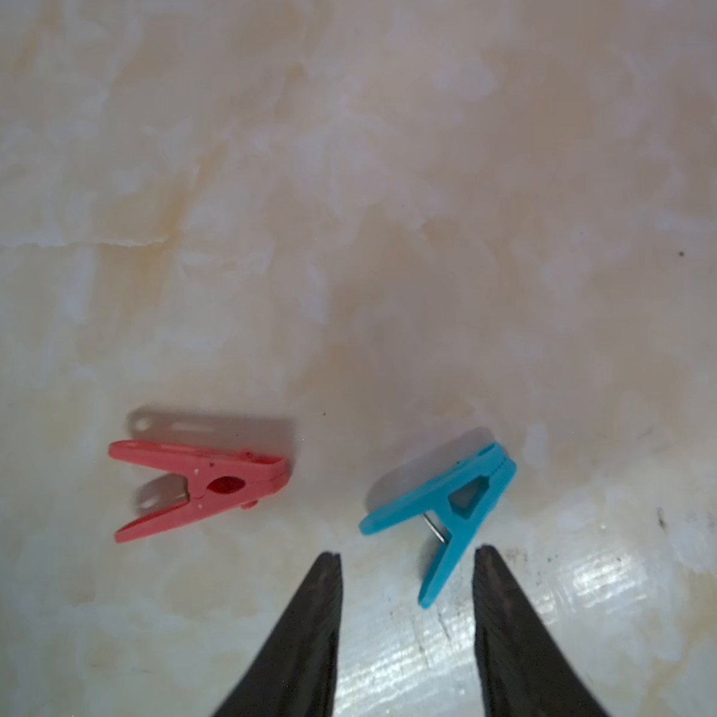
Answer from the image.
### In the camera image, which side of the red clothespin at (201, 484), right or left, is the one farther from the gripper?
left

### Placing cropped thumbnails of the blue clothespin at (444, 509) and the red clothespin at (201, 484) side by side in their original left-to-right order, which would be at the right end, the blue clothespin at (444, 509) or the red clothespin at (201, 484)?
the blue clothespin

